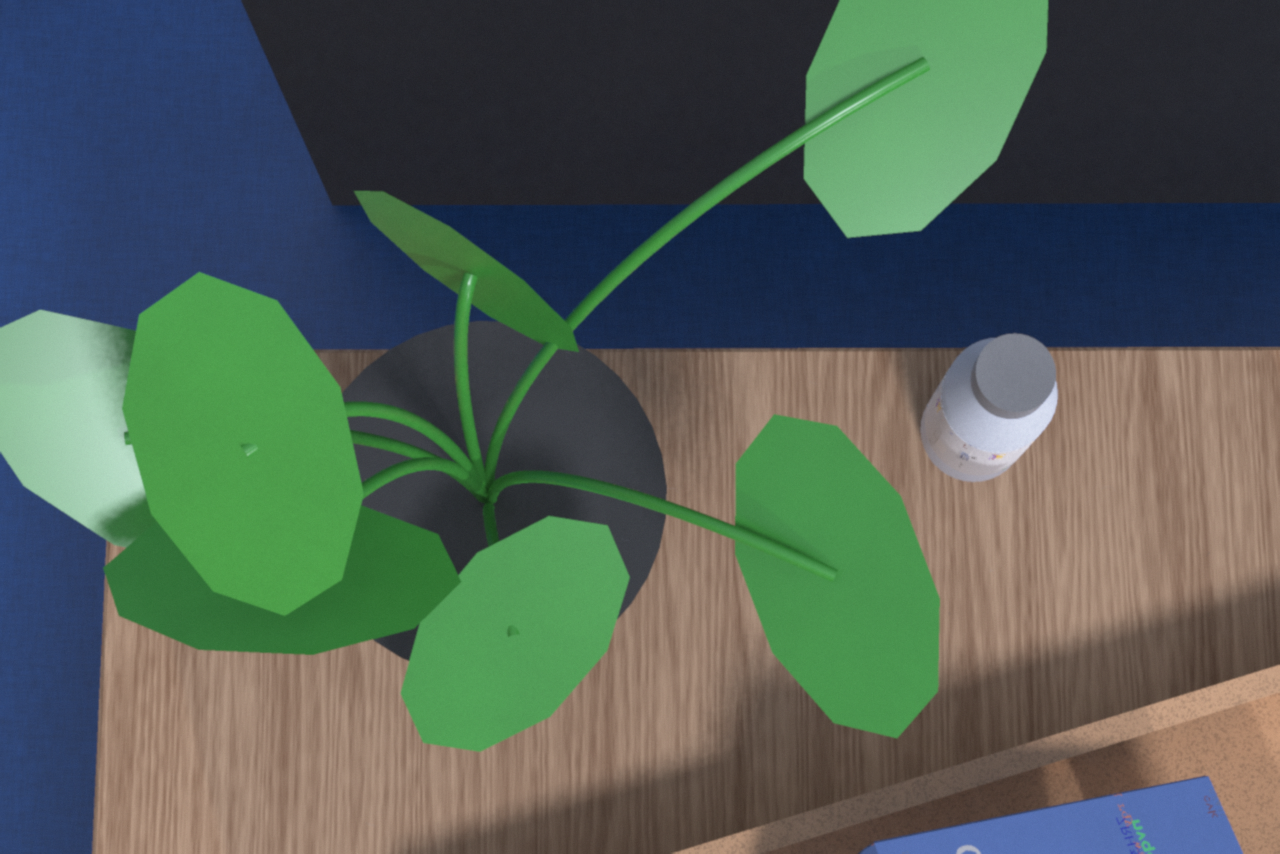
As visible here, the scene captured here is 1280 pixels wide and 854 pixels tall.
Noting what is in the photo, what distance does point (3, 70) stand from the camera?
1.71 metres

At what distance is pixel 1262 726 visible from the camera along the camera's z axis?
897 mm

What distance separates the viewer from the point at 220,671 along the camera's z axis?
2.964 ft

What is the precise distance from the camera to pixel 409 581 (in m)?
0.58

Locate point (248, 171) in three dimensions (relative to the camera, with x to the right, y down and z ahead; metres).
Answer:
(-0.301, -0.196, 1.689)

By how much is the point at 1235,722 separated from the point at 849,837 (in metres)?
0.17

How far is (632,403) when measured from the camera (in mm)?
805

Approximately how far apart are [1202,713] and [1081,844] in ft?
0.33

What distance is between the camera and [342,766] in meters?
0.90

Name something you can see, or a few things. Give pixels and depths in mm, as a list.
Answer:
- bottle (990, 407): 822 mm

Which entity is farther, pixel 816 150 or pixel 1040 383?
pixel 1040 383

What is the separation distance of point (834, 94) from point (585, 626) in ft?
0.74

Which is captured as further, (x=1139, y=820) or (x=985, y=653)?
(x=985, y=653)

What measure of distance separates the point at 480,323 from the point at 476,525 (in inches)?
2.97

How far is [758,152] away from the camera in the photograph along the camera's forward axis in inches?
61.61

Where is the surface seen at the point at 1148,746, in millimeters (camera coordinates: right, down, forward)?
(207, 130, 895)

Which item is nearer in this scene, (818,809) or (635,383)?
(818,809)

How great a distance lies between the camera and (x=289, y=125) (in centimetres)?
169.6
